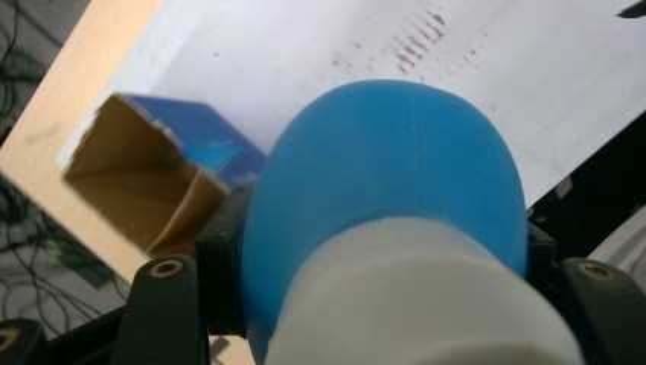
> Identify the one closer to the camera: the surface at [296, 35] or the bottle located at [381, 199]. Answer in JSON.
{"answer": "bottle located at [381, 199]"}
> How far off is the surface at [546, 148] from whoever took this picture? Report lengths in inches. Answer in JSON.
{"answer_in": 15.3}
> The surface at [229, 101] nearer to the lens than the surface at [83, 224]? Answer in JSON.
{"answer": true}
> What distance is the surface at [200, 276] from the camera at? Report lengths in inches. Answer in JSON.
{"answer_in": 3.3}
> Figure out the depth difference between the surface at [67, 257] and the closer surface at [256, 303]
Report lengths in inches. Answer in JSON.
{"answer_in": 43.0}
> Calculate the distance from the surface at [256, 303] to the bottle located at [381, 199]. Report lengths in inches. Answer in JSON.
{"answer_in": 1.6}
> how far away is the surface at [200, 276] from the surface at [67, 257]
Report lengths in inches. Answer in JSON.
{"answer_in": 56.3}
